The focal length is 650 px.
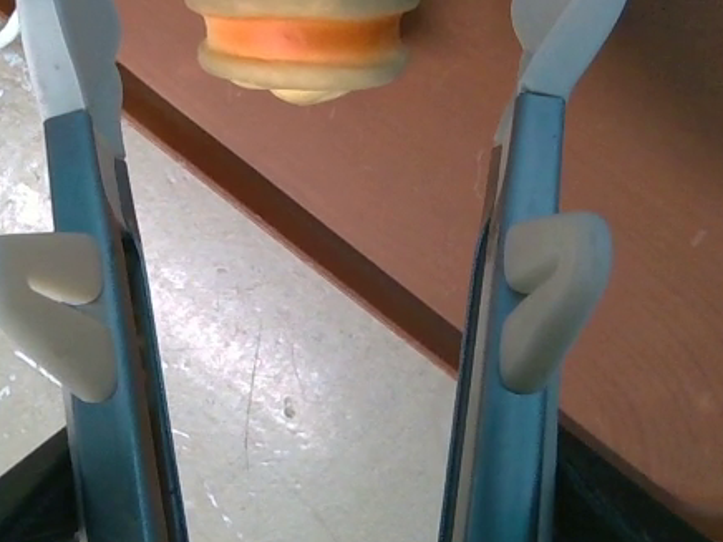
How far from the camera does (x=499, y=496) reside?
0.074 meters

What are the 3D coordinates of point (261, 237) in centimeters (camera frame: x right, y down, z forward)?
(-3.4, -1.1, 21.9)

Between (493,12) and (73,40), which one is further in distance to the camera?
(493,12)

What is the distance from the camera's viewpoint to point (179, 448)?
0.814 feet

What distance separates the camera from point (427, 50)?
19.2cm

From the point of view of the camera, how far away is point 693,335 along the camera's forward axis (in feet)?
0.709

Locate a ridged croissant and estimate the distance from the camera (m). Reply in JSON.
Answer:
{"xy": [294, 7], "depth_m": 0.135}

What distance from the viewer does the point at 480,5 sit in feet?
0.613

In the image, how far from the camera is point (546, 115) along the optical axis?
88mm

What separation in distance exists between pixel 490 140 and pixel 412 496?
0.133 metres

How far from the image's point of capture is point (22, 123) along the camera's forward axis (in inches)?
8.29

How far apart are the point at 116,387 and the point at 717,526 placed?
22.9 cm

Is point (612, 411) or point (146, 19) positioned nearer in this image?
point (146, 19)

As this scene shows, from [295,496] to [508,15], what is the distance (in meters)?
0.184

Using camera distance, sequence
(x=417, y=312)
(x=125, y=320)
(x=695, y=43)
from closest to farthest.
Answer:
(x=125, y=320)
(x=695, y=43)
(x=417, y=312)

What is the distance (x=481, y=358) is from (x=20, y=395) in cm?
22.8

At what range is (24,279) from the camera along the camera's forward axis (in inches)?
2.64

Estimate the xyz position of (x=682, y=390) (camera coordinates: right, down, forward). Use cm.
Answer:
(10.3, 3.8, 22.3)
